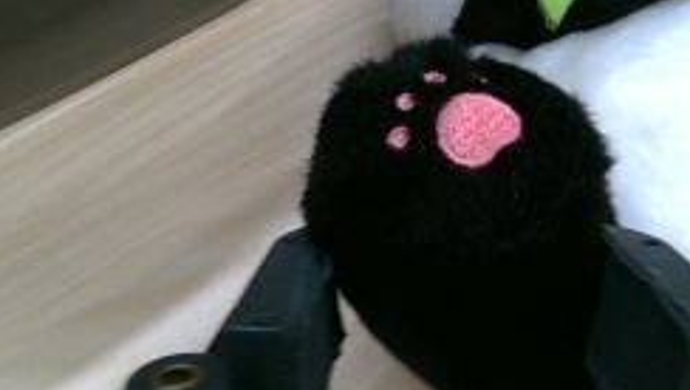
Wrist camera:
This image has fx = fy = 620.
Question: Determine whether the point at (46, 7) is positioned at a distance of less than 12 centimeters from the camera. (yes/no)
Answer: no

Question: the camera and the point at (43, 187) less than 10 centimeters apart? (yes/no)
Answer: no

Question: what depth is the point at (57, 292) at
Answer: 19 centimeters

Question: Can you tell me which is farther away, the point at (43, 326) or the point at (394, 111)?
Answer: the point at (43, 326)

